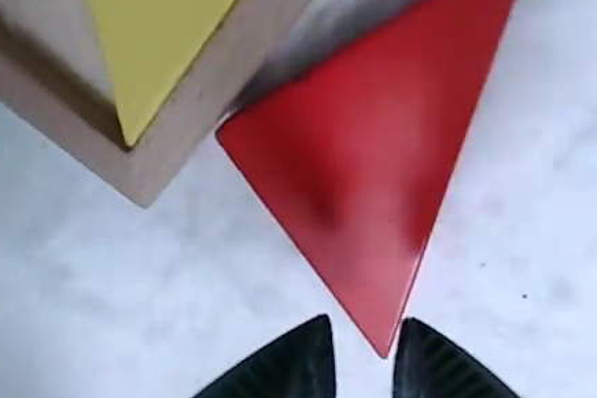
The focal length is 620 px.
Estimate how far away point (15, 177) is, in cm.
15.1
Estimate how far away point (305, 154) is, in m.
0.132
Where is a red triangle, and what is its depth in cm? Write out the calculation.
Location: (376, 176)
Edges: (279, 85), (459, 150)
Apparent size = sqrt((459 - 279)^2 + (150 - 85)^2) = 191 px
True size: about 3.9 cm
Distance from the camera = focal length * true size / apparent size = 620 * 3.9 / 191 = 12.7 cm
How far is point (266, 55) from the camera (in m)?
0.126
